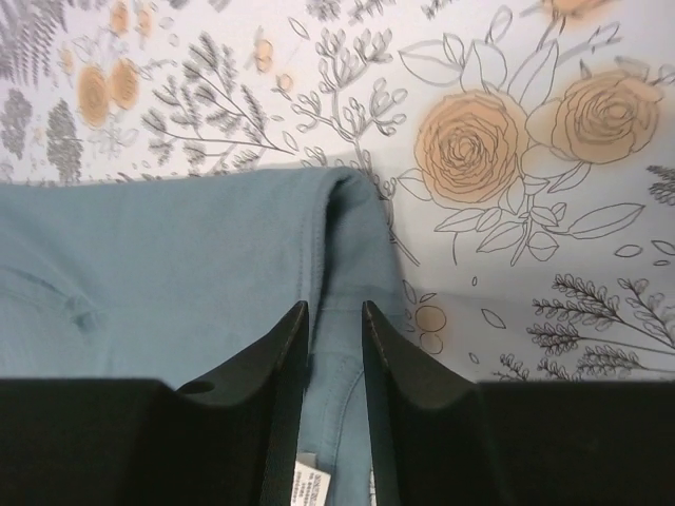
Find the distance between the spot at pixel (x=561, y=86) and the camera.
1) 3.2 in
2) 5.0 in
2
How long would a straight line from the spot at pixel (x=561, y=86) to the spot at pixel (x=426, y=56) be?
1) 0.3 in
2) 1.9 in
3) 1.1 in
4) 0.6 in
2
Between the spot at pixel (x=302, y=241) and the spot at pixel (x=90, y=320), what's the distance?
1) 13.0 in
2) 8.9 in
2
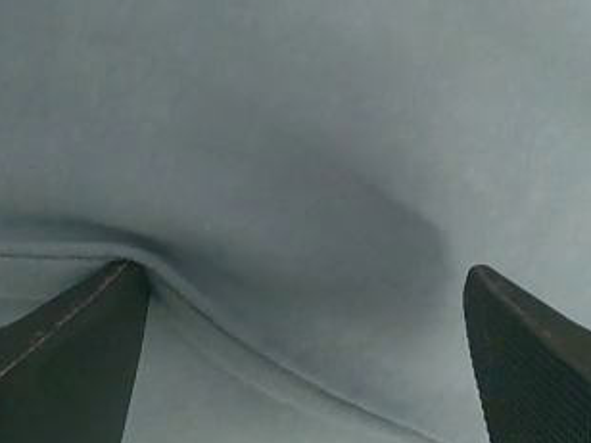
Find the distance between the spot at pixel (x=472, y=240) and the camera.
1) 6.4 in
2) 1.8 in
3) 12.1 in
4) 3.4 in
1
How long would a straight line from the spot at pixel (x=342, y=317) to the spot at pixel (x=472, y=240) be?
1.3 in.
Between the spot at pixel (x=503, y=378) and the spot at pixel (x=530, y=252), what's the distance?
1) 2.2 in
2) 4.2 in
1
